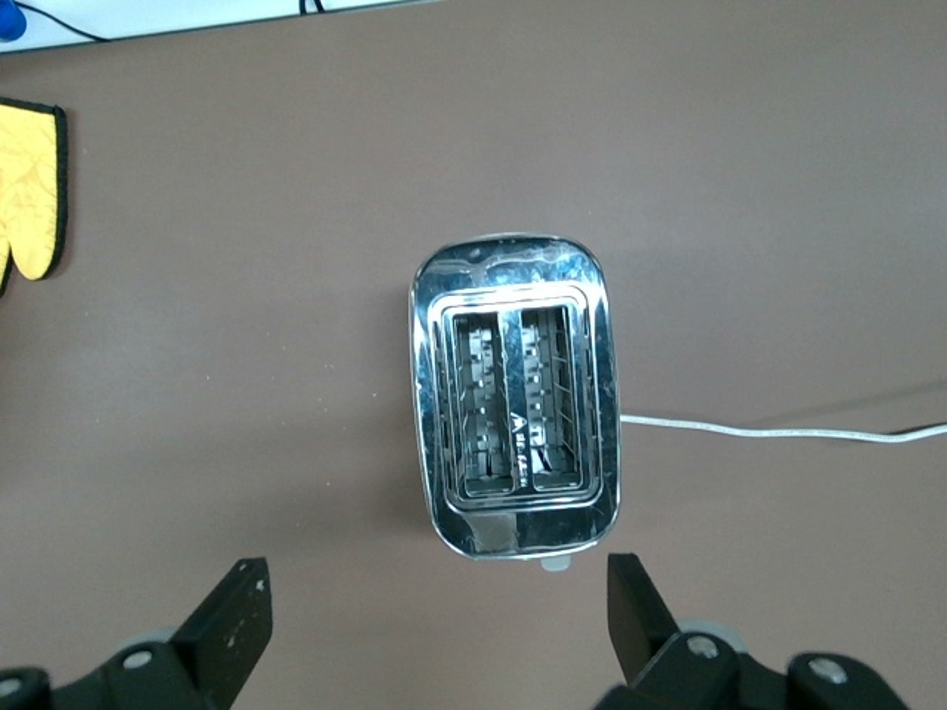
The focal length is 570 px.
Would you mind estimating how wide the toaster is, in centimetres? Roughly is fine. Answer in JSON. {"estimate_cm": 15}
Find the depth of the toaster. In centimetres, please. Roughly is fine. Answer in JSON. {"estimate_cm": 44}
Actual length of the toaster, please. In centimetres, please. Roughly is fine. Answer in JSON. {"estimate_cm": 25}
